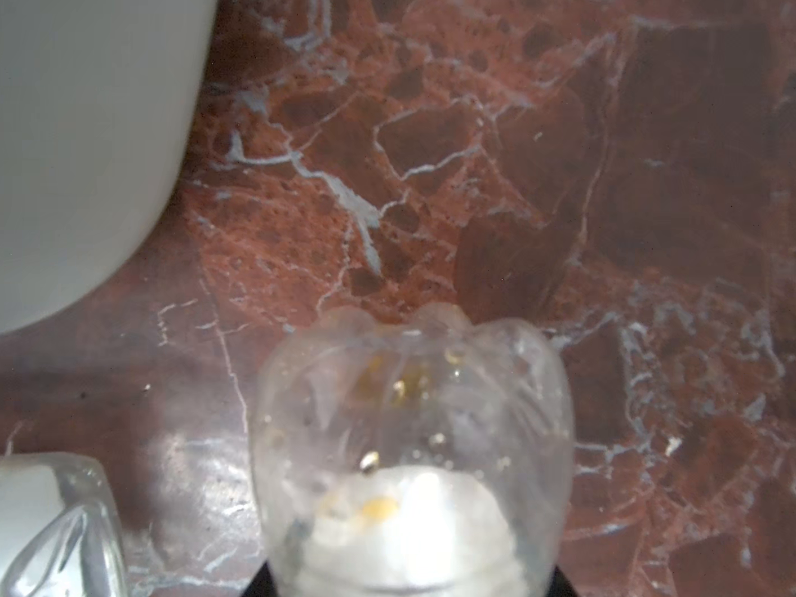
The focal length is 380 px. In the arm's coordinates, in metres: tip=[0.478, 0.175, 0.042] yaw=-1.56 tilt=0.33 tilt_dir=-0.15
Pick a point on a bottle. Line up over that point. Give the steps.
Bottle: pixel (3, 577)
Going straight down, the gripper lands at: (395, 475)
Error right in the picture ≈ -0.089 m
Error up in the picture ≈ -0.002 m
Picture right, in the arm's axes = (cos(yaw), sin(yaw)) = (cos(-1.56), sin(-1.56)) = (0.011, -1.000)
Picture up, in the arm's axes = (-sin(yaw), cos(yaw)) = (1.000, 0.011)
Move = error right × picture right + error up × picture up = -0.089 × (0.011, -1.000) + (-0.002) × (1.000, 0.011) = (-0.003, 0.089) m
New position = tip + move = (0.478, 0.175) + (-0.003, 0.089) = (0.475, 0.264) m
Length of the move = √((-0.003)² + 0.089²) = 0.089 m
Lined up already (within 0.02 m)? 0.089 ≥ 0.02, so no
